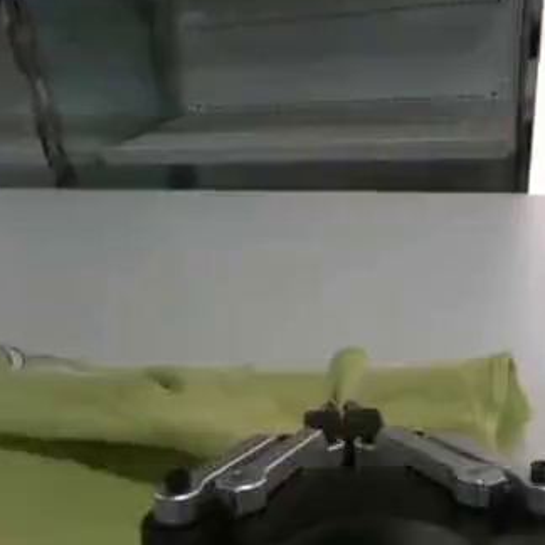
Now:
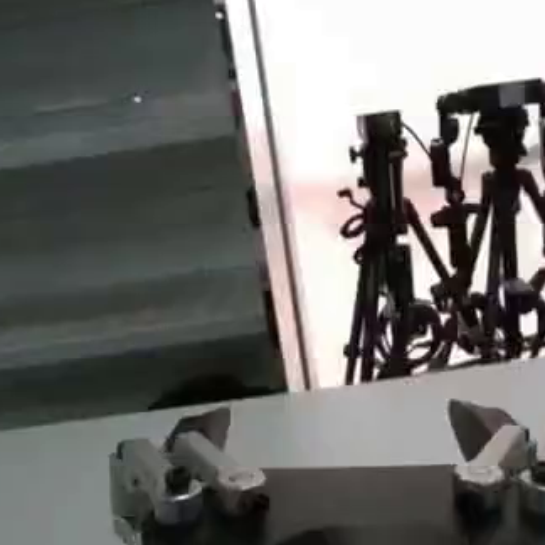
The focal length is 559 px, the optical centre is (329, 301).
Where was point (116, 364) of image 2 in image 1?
[337, 181]
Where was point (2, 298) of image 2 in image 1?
[243, 104]
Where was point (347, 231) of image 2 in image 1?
out of view
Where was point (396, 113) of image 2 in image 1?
out of view
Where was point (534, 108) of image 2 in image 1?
out of view
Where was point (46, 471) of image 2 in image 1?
[352, 223]
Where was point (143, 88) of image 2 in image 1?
out of view
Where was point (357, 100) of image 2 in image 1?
out of view
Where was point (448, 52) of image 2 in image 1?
out of view
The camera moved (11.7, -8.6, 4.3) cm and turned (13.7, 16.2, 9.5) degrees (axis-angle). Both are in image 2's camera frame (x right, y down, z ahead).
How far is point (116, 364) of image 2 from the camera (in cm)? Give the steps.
Same point in image 1: (337, 181)
Lens distortion: small
Without the rotation = (337, 181) rotated by (-13.7, -16.2, -9.5) degrees = (167, 328)
Shift in x = 167 − 116 = 51 px
Pixels from centre = 167 − 329 = -162 px
Depth = (focal length × move right − pixels from centre × move ahead) ÷ shift = (559 × 11.7 − (-162) × 4.3) ÷ 51 = (6540.3 − (-696.6)) ÷ 51 = 7236.9 ÷ 51 = 141.9 cm
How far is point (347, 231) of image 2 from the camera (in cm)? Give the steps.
Same point in image 1: out of view, so can't triangulate
Estimated depth ≈ 133.2 cm
